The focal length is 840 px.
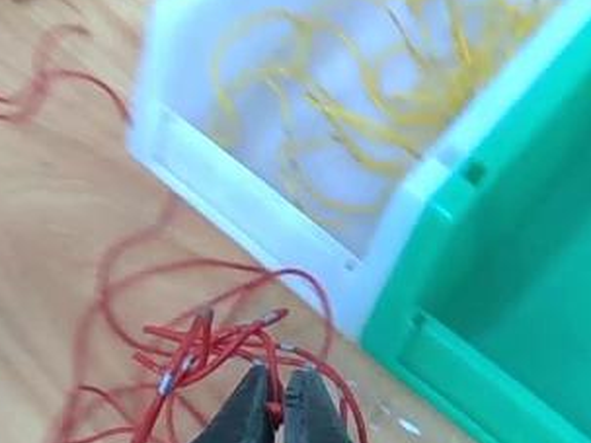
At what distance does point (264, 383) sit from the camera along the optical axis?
0.444 feet

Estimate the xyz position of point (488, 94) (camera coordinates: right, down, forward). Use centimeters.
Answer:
(6.0, -3.9, 26.0)

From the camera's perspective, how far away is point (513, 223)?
310mm

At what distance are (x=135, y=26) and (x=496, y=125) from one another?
0.20 metres

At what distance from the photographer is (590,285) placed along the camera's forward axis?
1.009 ft

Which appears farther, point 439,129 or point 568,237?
point 439,129

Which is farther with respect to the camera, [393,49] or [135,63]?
[135,63]

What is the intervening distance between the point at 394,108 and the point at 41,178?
0.509 ft

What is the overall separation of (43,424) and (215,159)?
0.414 ft

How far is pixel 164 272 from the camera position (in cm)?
34.3

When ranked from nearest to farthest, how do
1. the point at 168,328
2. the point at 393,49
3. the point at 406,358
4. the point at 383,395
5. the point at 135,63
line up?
the point at 406,358, the point at 383,395, the point at 168,328, the point at 393,49, the point at 135,63

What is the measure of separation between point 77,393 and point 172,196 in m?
0.09

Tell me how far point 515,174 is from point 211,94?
125 mm

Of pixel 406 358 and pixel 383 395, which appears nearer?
pixel 406 358

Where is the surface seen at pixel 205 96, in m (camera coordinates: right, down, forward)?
(-0.034, -0.048, 0.329)

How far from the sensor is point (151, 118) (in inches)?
12.52

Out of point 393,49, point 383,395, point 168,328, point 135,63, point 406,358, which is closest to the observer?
point 406,358

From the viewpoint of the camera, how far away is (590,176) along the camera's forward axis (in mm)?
323

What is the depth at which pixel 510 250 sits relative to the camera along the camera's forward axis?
0.32 metres

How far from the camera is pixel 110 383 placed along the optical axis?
330mm

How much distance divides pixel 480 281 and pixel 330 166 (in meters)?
0.08

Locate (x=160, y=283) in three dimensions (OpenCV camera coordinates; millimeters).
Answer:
(-54, 26, 342)

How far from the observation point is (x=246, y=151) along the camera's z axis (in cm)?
35.2
